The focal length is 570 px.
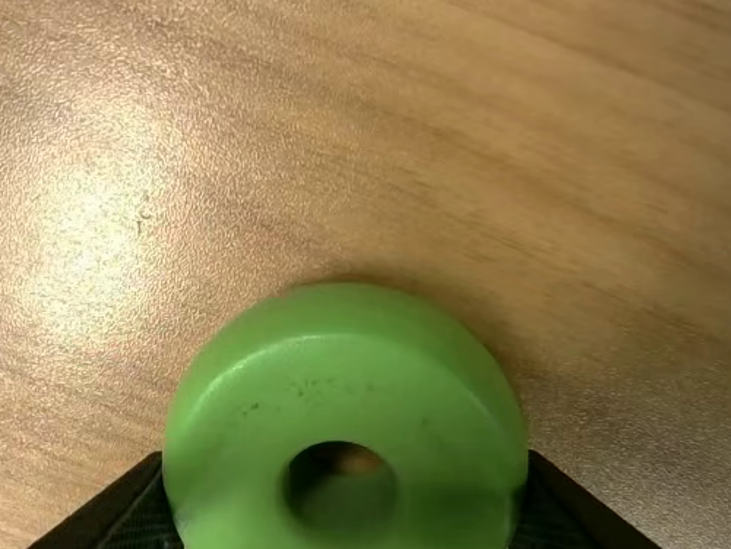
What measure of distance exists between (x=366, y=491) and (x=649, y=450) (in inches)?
1.85

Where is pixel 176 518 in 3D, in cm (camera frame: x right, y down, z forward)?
(-2.7, 3.5, 8.0)

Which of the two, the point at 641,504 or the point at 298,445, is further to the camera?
the point at 641,504

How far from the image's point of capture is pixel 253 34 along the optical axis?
82 mm

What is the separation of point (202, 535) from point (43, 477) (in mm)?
42

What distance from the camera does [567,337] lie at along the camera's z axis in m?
0.09

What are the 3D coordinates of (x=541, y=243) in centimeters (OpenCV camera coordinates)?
(2.7, -0.5, 8.7)

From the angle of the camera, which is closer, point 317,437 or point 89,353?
point 317,437

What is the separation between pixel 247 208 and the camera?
88mm

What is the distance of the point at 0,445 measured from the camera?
0.329 ft

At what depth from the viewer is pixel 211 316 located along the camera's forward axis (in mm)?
92

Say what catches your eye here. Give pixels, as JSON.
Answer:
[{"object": "light green ring", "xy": [237, 508]}]

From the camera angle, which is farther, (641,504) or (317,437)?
(641,504)

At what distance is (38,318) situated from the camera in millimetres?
94

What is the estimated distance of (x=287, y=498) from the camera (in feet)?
0.27

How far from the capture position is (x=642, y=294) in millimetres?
88

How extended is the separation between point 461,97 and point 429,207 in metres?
0.02
